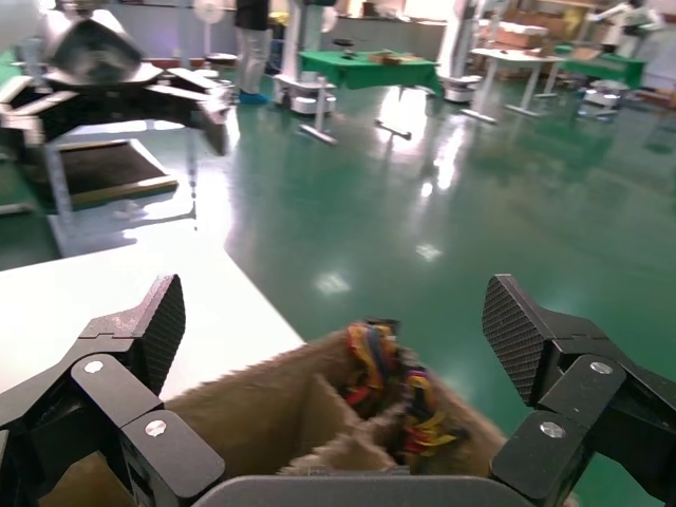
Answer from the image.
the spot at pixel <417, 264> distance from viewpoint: 8.5 feet.
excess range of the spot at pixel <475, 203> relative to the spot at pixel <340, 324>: 4.4 feet.
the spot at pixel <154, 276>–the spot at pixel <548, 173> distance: 12.9 feet.
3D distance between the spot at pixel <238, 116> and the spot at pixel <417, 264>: 9.0 feet.
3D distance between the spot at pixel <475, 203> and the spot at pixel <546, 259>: 2.3 feet.
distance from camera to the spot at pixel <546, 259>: 9.5 feet.
